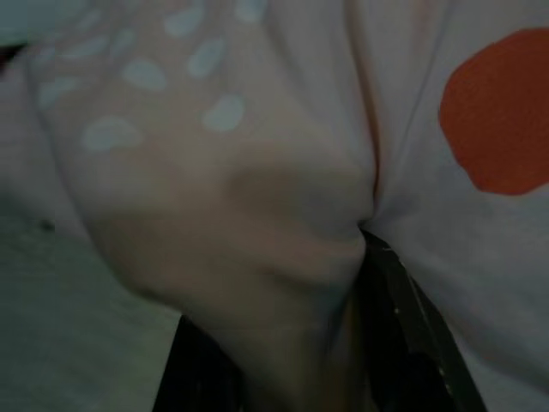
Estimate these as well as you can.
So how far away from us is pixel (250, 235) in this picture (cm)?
6.7
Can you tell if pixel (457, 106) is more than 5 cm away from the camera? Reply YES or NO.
YES
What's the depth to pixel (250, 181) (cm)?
6.9
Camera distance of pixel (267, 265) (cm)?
6.7
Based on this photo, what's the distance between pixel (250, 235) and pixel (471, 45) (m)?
0.064
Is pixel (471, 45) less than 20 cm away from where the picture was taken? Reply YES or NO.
YES
